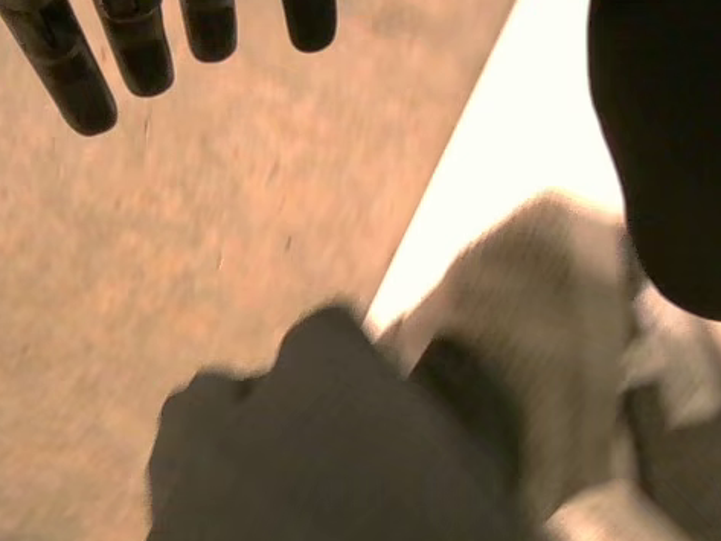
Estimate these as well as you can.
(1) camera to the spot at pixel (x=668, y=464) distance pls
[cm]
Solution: 22.1 cm.
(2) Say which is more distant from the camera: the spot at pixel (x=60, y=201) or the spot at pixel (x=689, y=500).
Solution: The spot at pixel (x=60, y=201).
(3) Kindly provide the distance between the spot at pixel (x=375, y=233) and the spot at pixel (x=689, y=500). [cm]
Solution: 40.9 cm.
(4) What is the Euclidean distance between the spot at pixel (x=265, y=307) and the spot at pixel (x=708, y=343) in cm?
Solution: 38.9 cm.
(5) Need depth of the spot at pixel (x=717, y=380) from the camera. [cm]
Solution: 23.1 cm.
